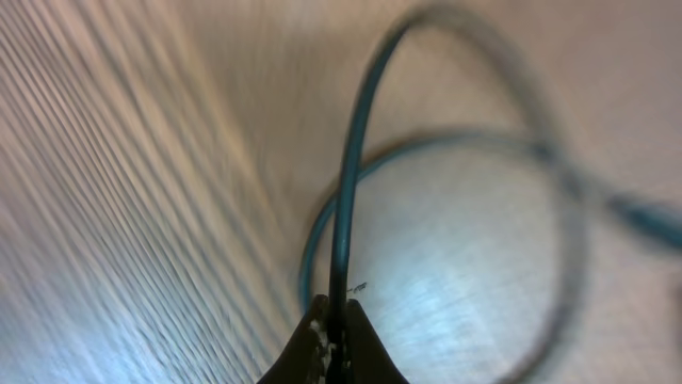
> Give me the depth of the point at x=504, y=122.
approximately 5.6 in
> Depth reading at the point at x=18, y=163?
approximately 4.9 in
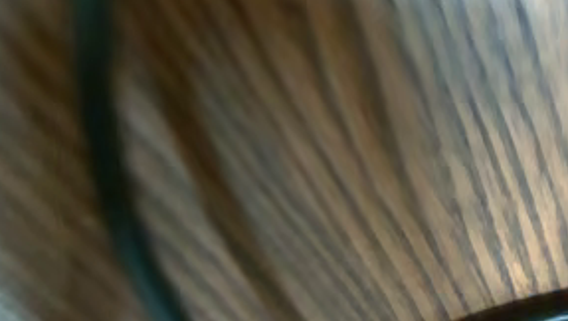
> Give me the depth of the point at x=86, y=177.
approximately 3.2 in
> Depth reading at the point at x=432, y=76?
approximately 3.2 in
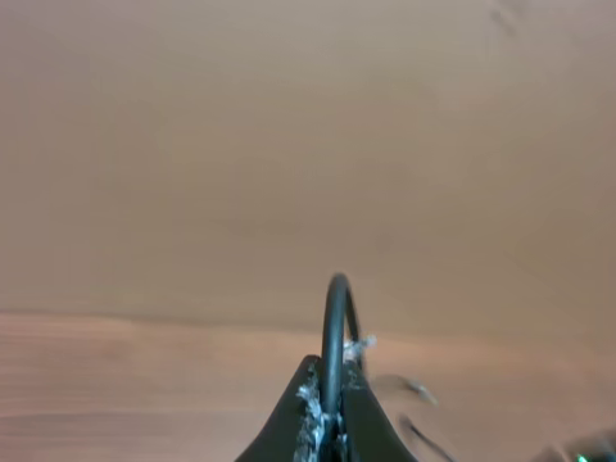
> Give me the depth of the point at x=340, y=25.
approximately 18.3 in
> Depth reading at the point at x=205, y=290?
approximately 25.8 in
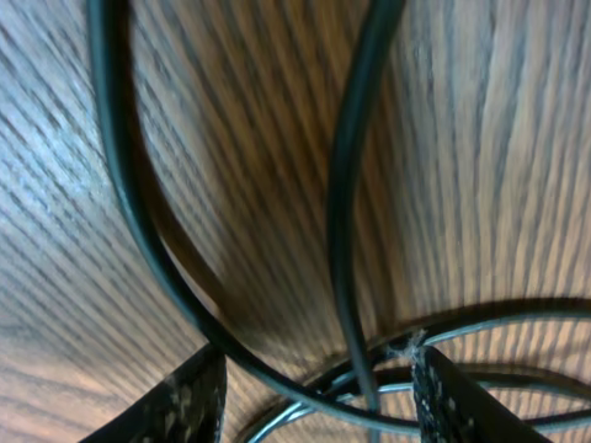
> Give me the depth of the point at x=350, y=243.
approximately 3.2 in
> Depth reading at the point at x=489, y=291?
approximately 3.7 in
